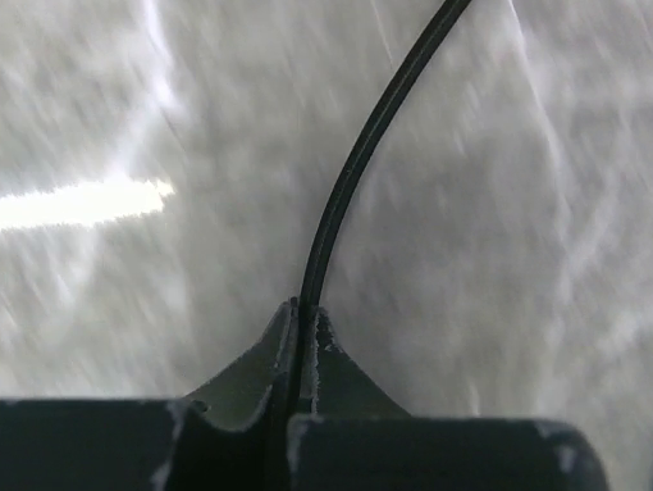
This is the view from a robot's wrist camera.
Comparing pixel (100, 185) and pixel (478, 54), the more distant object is pixel (478, 54).
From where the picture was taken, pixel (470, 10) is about 16.0cm away.
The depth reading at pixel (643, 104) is 17.6cm.
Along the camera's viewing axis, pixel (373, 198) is 15.7cm out.
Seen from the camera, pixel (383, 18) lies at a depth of 15.4cm.
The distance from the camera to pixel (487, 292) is 16.7cm.
